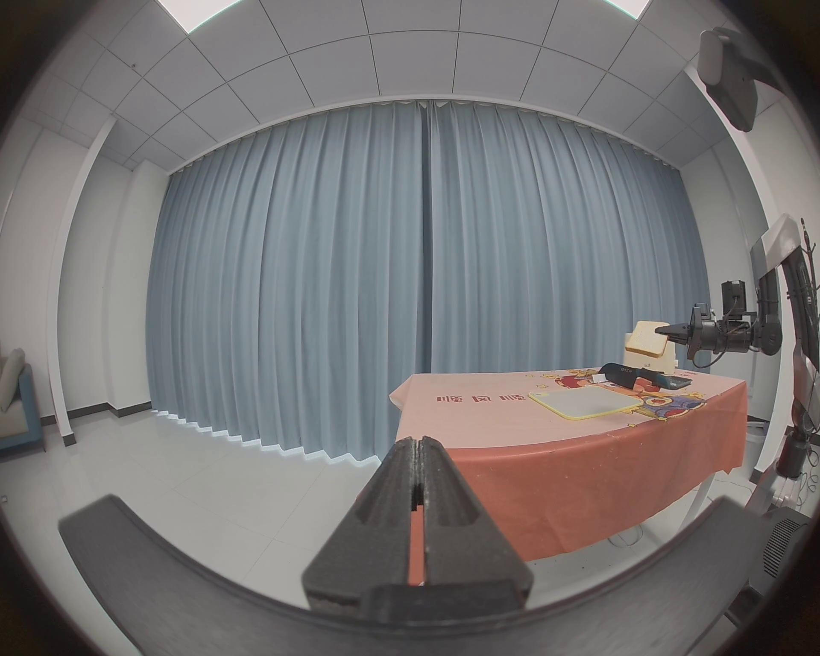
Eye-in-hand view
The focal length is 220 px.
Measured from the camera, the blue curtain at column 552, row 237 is 130.4 centimetres away.
